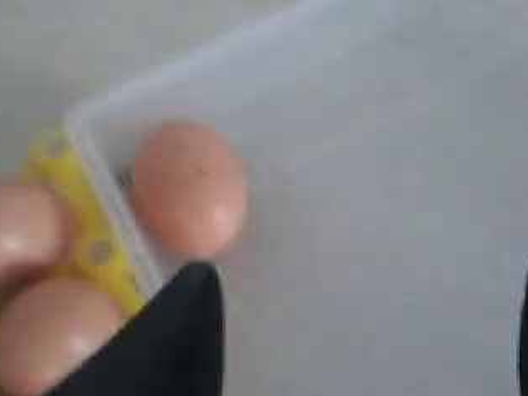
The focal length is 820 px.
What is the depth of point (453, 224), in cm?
35.6
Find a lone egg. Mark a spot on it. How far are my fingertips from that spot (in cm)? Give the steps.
Where the fingertips would meet: at (369, 316), depth ~ 12.0 cm
Lone egg: at (191, 186), depth ~ 30.8 cm
Ahead = object depth - fingertip depth = 30.8 - 12.0 = 18.8 cm
Right of the fingertips ~ -6.7 cm
Down from the fingertips ~ 0.1 cm
Total distance = sqrt(ahead**2 + right**2 + down**2) = sqrt(18.8**2 + (-6.7)**2 + 0.1**2) = 20.0 cm
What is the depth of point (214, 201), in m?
0.307
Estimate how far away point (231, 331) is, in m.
0.329
